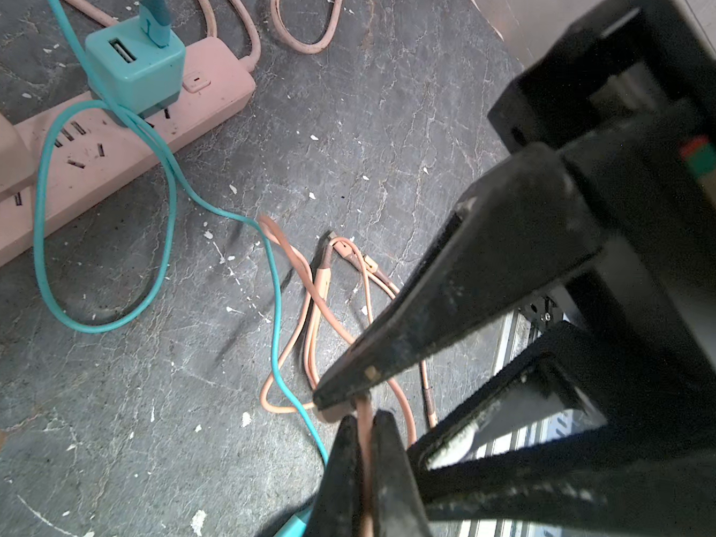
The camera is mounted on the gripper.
how much further forward from the gripper tips to the teal charger located at (x=138, y=69)

Roughly 12.8cm.

how much left or right till im lined up with the teal charger located at (x=138, y=69)

Left by 11.1cm.

how much up/down does the arm need to go, in the end effector's frame, to face the teal charger located at (x=138, y=69) straight on

Up by 7.6cm.

